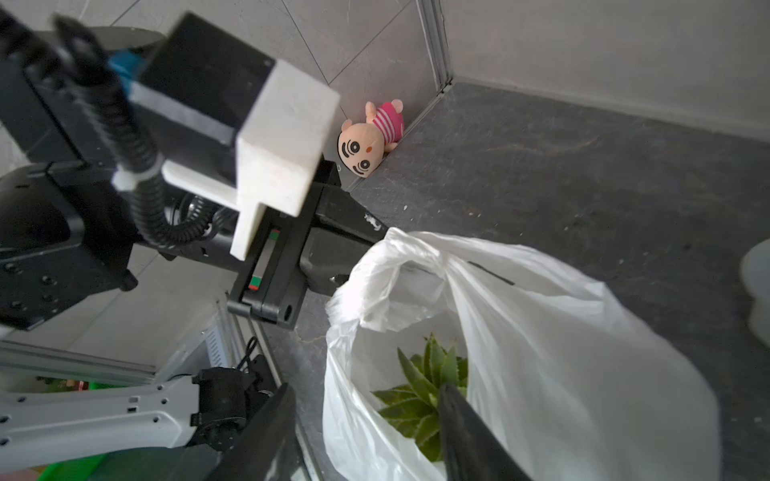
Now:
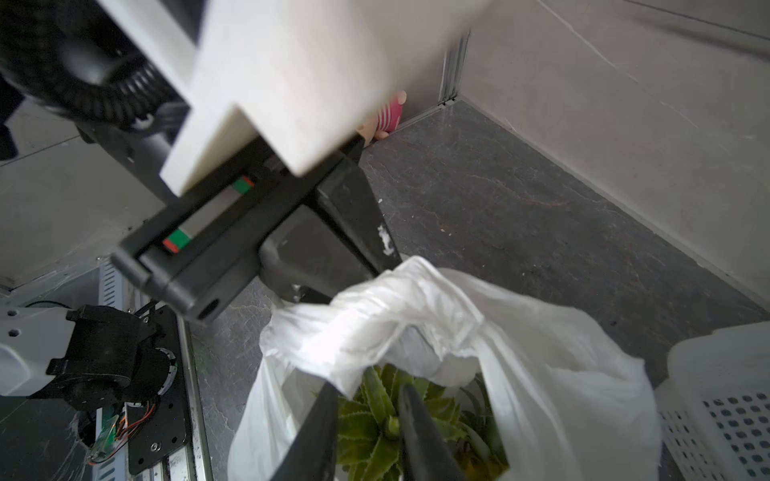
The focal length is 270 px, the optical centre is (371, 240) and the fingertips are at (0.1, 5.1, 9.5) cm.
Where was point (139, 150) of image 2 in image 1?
[210, 247]
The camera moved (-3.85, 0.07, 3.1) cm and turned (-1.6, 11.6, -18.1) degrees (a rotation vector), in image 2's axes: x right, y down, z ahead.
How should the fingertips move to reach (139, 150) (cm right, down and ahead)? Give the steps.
Match in image 1: (210, 247)
Lens distortion: small, but non-square pixels can throw off triangulation
Depth by eye ≈ 9.5 cm
Right of the camera ≈ -8.2 cm
Down from the camera ≈ -3.0 cm
From the fingertips = (right, down, depth) − fingertips = (-8.2, -3.0, 9.5) − (0.1, 5.1, 9.5) = (-8.3, -8.1, 0.0) cm
Is that point where the fingertips would close? no
